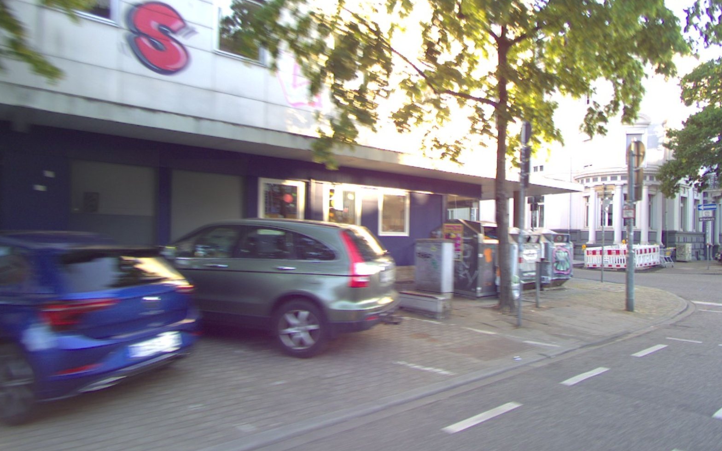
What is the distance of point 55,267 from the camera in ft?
12.4

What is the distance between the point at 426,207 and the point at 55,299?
11571 millimetres

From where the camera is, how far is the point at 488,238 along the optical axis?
10466mm

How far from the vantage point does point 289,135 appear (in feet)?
31.1

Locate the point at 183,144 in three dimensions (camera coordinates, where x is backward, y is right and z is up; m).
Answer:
(-9.75, -3.72, 1.63)

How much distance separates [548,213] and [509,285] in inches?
934

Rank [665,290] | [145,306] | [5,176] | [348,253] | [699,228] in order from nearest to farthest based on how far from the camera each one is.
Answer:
[145,306] < [348,253] < [5,176] < [665,290] < [699,228]

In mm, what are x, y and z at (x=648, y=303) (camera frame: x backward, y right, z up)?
(-10286, 6619, -1732)

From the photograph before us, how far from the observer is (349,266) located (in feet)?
18.1

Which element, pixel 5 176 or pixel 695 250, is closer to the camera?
pixel 5 176

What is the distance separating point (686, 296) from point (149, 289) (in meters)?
13.4

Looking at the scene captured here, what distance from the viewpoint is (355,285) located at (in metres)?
5.46

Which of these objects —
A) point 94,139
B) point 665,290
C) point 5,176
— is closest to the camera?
point 5,176

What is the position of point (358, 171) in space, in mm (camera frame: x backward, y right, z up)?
(-12552, -80, 1416)

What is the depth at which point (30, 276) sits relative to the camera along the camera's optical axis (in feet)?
12.2

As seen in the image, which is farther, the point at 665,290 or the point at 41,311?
the point at 665,290

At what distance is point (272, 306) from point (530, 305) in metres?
6.11

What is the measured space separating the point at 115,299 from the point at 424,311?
563 cm

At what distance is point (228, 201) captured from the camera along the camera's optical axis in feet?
34.0

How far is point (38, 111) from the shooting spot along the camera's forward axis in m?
7.27

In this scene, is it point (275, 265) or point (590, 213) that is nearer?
point (275, 265)

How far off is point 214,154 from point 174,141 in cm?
85

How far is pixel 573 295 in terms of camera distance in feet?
35.2
